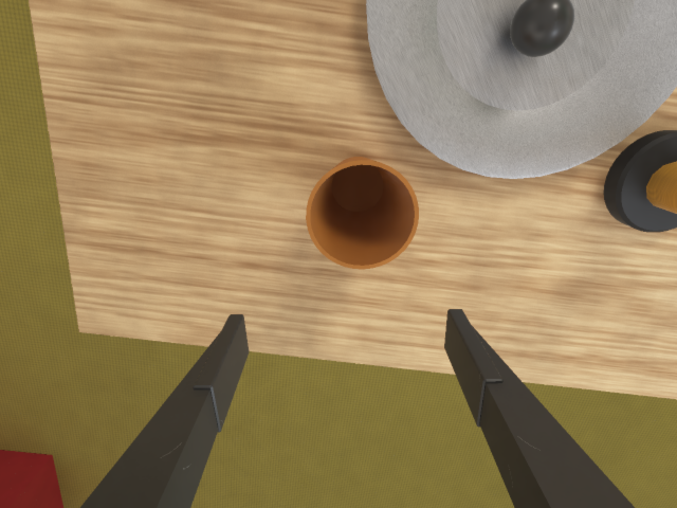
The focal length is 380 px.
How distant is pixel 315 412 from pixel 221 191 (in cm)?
122.0

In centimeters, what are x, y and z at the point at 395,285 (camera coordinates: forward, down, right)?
(39.7, 3.3, 5.9)

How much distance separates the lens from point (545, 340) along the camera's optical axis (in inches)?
16.51

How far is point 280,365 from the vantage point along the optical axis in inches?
52.11

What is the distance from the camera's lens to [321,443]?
145.8 centimetres

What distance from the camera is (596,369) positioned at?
1.421 ft

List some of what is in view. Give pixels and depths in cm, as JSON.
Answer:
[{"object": "cup", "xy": [362, 214], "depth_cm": 35.7}, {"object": "plate", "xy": [514, 95], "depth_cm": 32.4}, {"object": "ball", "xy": [542, 25], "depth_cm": 26.9}]

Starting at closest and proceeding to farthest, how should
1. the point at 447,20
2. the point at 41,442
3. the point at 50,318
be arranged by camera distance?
the point at 447,20
the point at 50,318
the point at 41,442

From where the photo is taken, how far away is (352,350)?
16.86 inches

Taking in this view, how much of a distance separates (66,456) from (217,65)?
5.927ft

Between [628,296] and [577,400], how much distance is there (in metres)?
1.21

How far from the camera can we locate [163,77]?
32.6cm

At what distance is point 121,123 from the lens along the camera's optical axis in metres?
0.34

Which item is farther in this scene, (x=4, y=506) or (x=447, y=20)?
(x=4, y=506)

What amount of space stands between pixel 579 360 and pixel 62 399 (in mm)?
1657

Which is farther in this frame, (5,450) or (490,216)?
(5,450)

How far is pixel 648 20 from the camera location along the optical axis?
299 millimetres

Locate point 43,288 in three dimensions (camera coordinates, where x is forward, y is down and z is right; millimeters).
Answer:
(1224, 111, -948)
